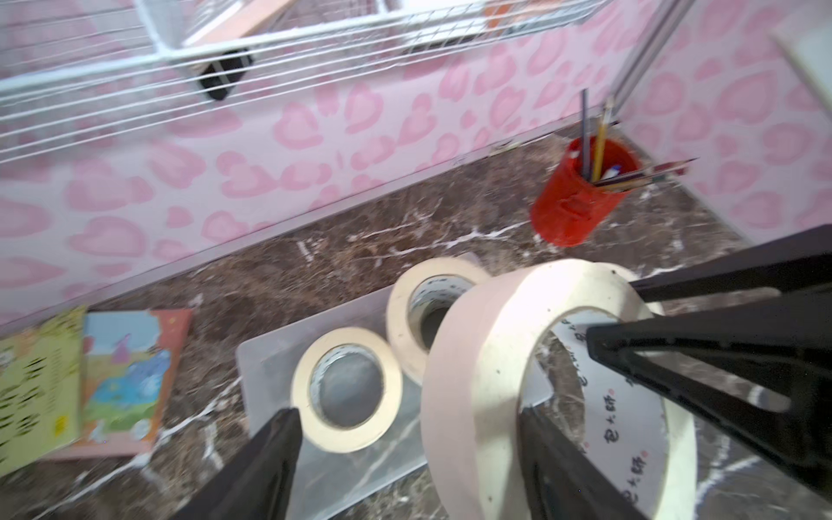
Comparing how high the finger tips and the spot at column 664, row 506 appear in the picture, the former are higher.
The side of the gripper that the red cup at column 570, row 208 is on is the right.
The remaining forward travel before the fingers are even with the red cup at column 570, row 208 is 305 millimeters.
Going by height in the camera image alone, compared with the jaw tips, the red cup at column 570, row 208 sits higher.
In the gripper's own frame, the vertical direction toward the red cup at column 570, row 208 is down.
